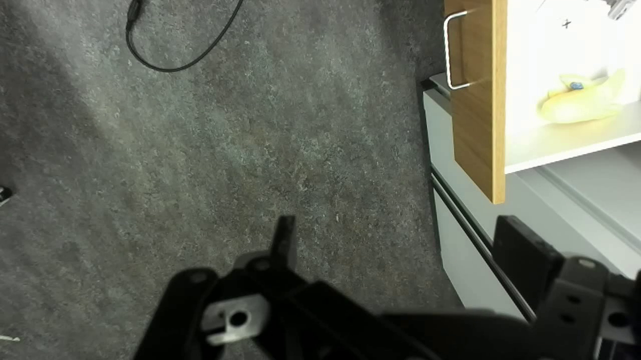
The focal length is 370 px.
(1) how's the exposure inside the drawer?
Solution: Overexposed, washed out to white
(2) Give me the range from the camera to the yellow toy at 581,104.
Solution: 0.58 m, roughly.
(3) distance from camera to point 25,310?
Solution: 1.86 m, roughly.
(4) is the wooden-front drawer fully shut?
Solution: No, it's pulled open.
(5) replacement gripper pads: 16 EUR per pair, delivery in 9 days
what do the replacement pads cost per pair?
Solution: 16 EUR
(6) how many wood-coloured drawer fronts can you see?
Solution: There is one wood-coloured drawer front.
(7) Tell me how far it is between the yellow toy at 581,104 and point 25,310.
Solution: It comes to 2.42 m.
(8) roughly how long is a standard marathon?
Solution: A marathon is about 42.2 km long.
